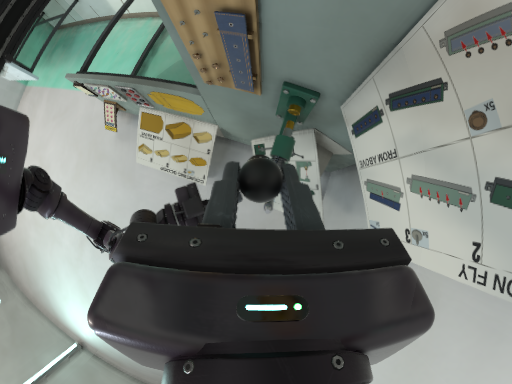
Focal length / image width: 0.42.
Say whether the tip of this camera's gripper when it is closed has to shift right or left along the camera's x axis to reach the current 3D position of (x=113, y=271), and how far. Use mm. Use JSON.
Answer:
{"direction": "left", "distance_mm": 48}

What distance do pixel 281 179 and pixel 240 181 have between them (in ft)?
0.089

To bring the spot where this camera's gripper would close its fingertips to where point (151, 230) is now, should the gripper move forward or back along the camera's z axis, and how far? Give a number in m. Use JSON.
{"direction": "back", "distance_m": 0.090}

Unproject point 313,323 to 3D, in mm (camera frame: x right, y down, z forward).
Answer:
(15, 34, 47)

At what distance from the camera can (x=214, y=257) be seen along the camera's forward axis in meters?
0.066

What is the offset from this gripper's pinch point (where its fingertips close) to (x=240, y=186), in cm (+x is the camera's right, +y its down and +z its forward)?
(-1.3, 1.0, -2.0)

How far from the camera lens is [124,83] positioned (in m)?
0.615

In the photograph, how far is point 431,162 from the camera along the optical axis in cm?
19.8

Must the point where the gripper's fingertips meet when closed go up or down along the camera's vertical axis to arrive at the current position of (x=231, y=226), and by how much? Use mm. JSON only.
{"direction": "down", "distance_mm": 30}

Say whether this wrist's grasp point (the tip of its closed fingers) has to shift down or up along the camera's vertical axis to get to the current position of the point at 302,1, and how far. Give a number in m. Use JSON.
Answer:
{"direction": "up", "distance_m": 0.218}

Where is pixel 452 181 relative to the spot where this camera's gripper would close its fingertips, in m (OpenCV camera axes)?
(0.214, 0.002, 0.005)

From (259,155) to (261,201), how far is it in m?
0.037

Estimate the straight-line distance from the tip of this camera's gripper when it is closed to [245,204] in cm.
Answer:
92.6

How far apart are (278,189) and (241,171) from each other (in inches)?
1.07

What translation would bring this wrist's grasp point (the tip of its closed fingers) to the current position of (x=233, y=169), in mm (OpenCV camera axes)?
(-18, -2, -18)

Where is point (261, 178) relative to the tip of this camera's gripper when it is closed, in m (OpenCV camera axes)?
(0.000, 0.005, -0.029)

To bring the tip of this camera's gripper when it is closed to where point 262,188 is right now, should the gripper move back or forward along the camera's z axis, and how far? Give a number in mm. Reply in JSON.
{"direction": "back", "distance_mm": 28}

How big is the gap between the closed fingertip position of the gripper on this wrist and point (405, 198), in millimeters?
242

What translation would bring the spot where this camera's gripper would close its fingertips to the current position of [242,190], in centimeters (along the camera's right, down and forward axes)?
(-1.2, 1.3, -2.0)

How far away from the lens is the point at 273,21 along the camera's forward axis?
23.8 cm
